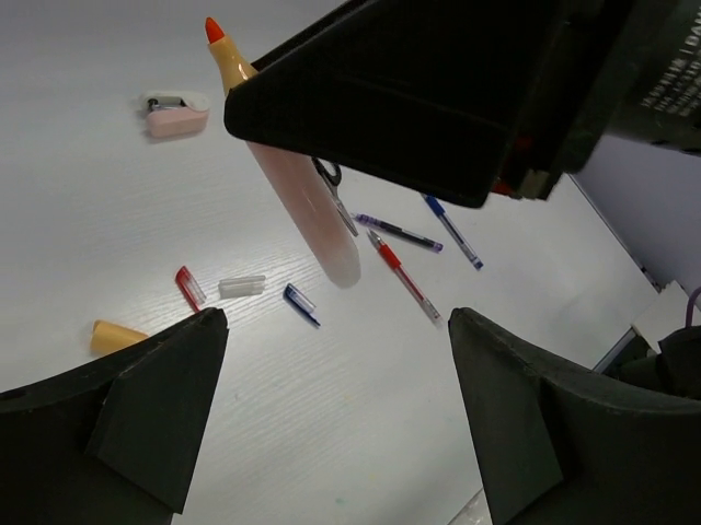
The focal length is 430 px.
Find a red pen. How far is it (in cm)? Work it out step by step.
Pixel: (376, 240)
Opposite edges: (369, 230), (439, 321)
Size in pixels = √((439 − 369)² + (321 − 230)²) = 115 px
Actual size ≈ 12.8 cm
Depth = focal length × actual size ÷ size in pixels = 430 × 12.8 ÷ 115 = 47.9 cm
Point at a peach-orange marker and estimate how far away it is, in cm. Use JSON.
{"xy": [298, 185], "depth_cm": 14.0}
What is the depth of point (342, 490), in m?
0.353
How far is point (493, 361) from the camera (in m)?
0.107
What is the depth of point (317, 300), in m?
0.422
